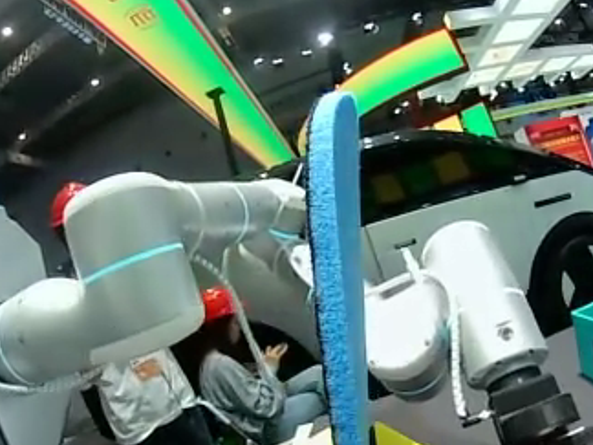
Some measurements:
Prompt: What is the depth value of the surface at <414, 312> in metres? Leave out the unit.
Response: 0.36

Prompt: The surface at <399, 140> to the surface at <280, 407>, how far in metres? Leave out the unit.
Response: 2.02

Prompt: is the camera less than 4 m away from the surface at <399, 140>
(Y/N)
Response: Y

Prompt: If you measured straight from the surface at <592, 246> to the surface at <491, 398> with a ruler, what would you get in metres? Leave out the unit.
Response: 2.92

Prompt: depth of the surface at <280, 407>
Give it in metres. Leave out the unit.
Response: 1.70

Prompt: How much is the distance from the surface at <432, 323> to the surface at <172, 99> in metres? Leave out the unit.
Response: 6.03

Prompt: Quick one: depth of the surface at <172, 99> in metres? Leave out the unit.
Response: 5.64

